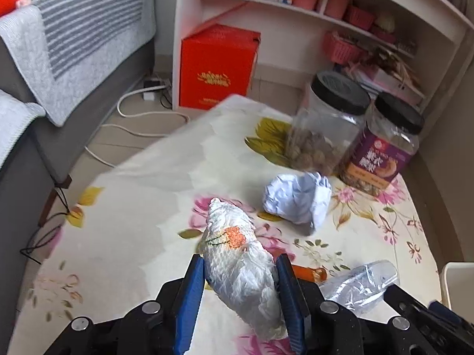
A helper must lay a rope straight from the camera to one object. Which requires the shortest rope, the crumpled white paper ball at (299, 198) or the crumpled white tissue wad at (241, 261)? the crumpled white tissue wad
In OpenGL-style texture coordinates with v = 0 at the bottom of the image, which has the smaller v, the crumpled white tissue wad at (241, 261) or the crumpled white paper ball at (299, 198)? the crumpled white tissue wad
